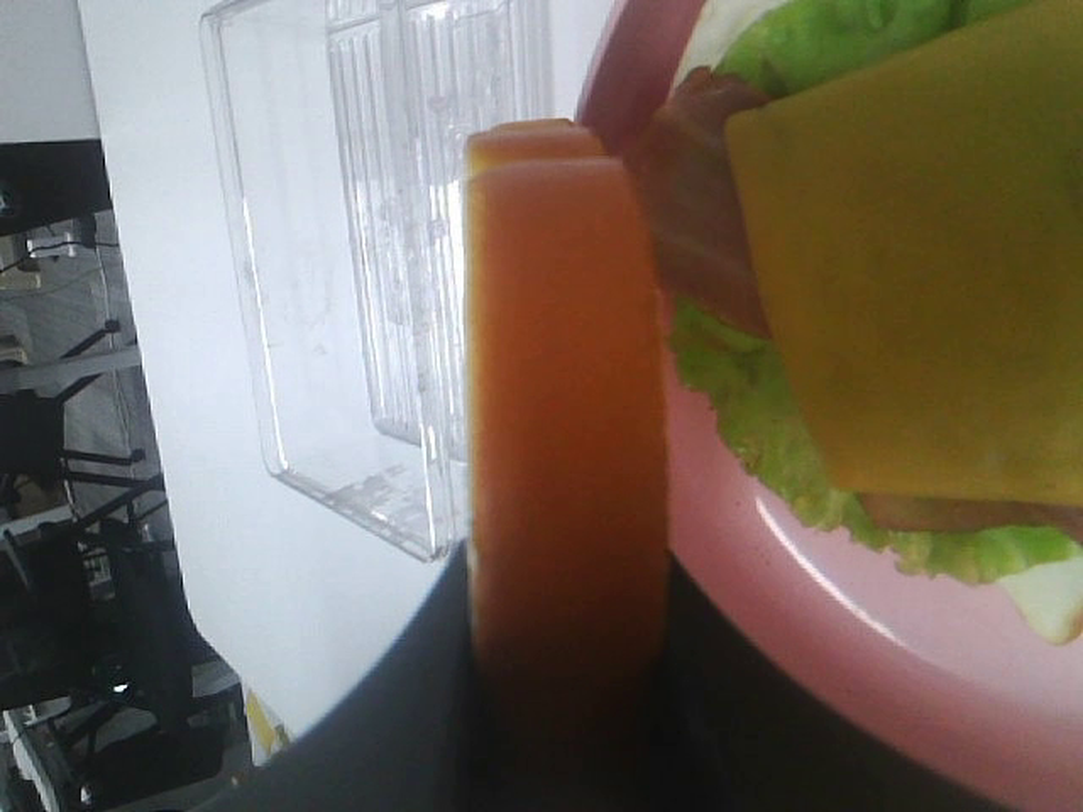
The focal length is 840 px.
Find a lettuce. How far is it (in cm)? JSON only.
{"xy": [728, 364], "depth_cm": 19.8}
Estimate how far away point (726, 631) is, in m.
0.09
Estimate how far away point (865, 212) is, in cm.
15.4
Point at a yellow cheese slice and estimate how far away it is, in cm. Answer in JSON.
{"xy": [911, 186], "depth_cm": 14.8}
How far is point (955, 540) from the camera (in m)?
0.16
